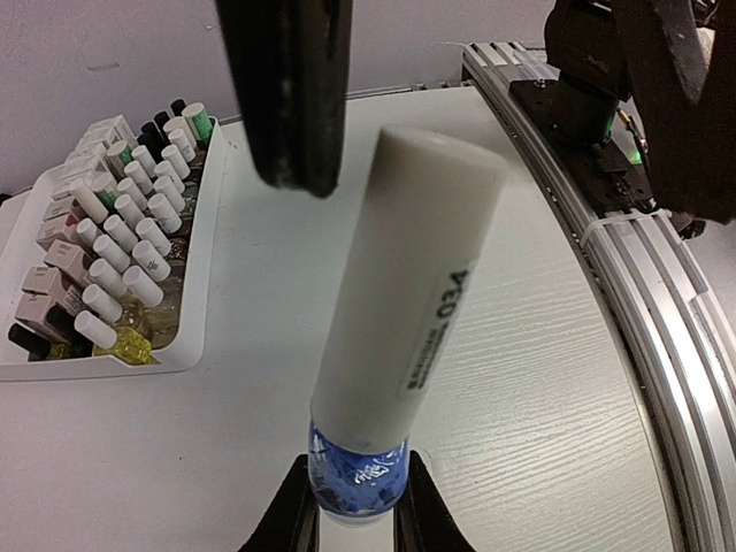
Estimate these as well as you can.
A string stretched from the white tray at column 196, row 334 to the surface at column 556, row 20 would measure 363 millimeters.
A string stretched from the surface at column 477, row 312 to the nail polish bottle at column 354, row 469 would measure 223 millimeters.
A string stretched from the surface at column 573, row 129 to the surface at column 61, row 228 would measure 460 millimeters.
A string stretched from the surface at column 27, row 292 to the surface at column 535, row 130 would measure 479 millimeters.
The range from the camera to the white tray at column 196, row 334 is 260 millimeters.
From the lens, the nail polish bottle at column 354, row 469 is about 58 millimeters away.
The surface at column 477, row 312 and the surface at column 460, row 407 differ in depth, and the closer of them is the surface at column 460, row 407.
